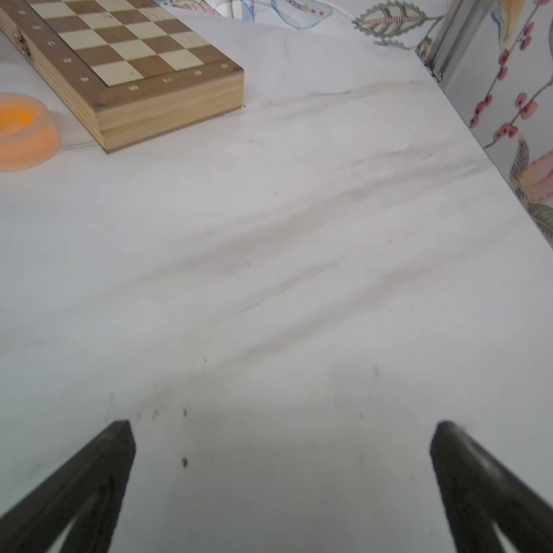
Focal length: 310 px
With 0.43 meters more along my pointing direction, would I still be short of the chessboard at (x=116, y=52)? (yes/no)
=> no
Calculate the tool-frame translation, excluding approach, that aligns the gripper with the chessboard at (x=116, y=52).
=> left by 0.134 meters and up by 0.120 meters
